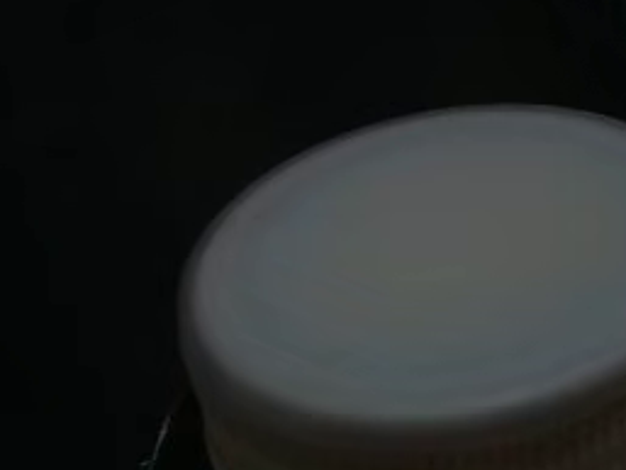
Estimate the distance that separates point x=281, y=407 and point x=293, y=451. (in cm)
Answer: 0.3 cm
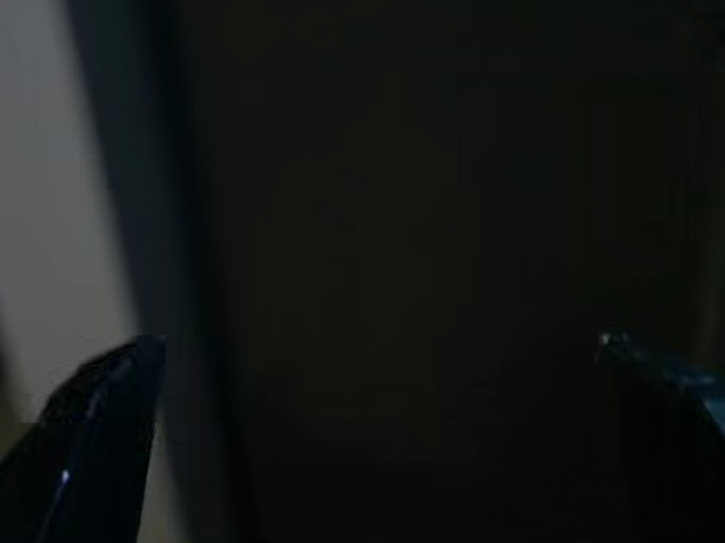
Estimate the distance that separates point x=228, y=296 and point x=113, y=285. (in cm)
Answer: 11.4 cm
